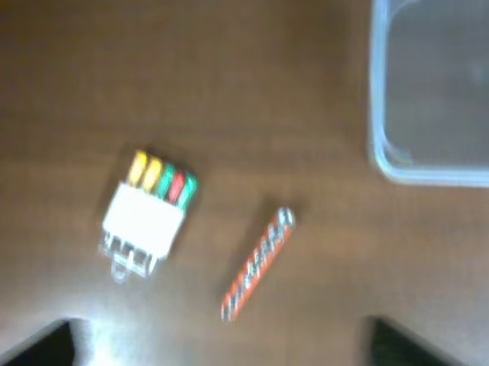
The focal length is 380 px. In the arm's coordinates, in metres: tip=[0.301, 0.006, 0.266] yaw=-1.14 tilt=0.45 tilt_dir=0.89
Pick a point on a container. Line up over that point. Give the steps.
Container: at (483, 65)
Going straight down, the gripper lands at: (283, 226)
Offset right in the image ≈ 0.167 m
Offset up in the image ≈ 0.143 m
Image right, in the arm's axes = (cos(yaw), sin(yaw)) = (cos(-1.14), sin(-1.14)) = (0.418, -0.909)
Image up, in the arm's axes = (-sin(yaw), cos(yaw)) = (0.909, 0.418)
Move = offset right × image right + offset up × image up = 0.167 × (0.418, -0.909) + 0.143 × (0.909, 0.418) = (0.200, -0.092) m
New position = tip + move = (0.301, 0.006) + (0.200, -0.092) = (0.501, -0.086) m
Distance to move = √(0.200² + (-0.092)²) = 0.220 m
Lined up already (within 0.02 m)? 0.220 ≥ 0.02, so no
